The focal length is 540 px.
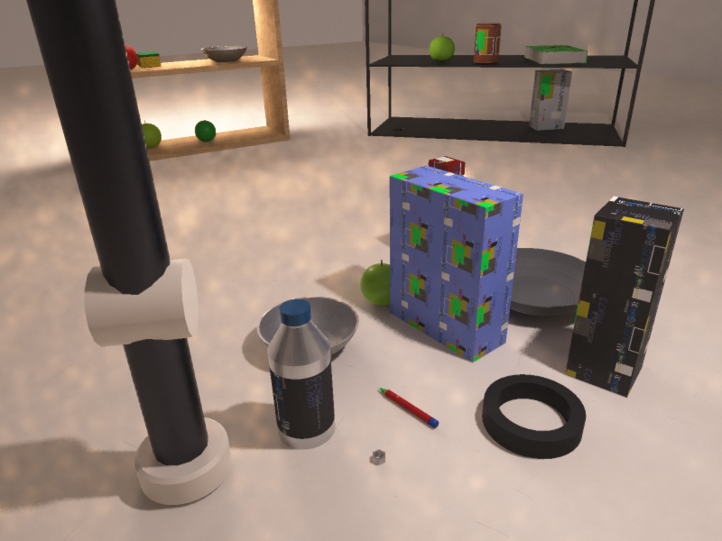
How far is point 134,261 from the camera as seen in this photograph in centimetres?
40.9

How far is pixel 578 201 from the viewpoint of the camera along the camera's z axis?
46.80 inches

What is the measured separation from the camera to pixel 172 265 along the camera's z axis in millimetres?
437

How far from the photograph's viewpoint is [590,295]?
1.968 feet

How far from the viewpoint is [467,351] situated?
688mm

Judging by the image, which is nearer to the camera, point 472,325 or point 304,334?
point 304,334

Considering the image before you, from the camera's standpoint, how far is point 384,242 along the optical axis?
3.351ft

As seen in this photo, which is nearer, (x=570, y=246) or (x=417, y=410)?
(x=417, y=410)

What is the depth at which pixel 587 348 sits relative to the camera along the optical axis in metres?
0.628

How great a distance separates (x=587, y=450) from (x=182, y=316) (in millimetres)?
422

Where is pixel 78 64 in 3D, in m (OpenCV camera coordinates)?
(-0.180, -0.132, 0.343)

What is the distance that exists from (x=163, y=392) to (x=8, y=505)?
20.8 centimetres

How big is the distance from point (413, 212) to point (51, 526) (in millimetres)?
505

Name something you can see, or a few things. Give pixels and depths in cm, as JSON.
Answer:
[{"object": "pen", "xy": [410, 408], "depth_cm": 60.5}, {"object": "box", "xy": [621, 291], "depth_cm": 57.7}, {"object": "bottle", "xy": [301, 379], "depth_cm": 52.2}]

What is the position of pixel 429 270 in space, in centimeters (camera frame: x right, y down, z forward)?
(8.8, -0.1, 69.7)

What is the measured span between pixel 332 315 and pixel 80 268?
1.666 ft

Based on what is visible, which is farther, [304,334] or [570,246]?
[570,246]

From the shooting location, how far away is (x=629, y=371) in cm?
60.6
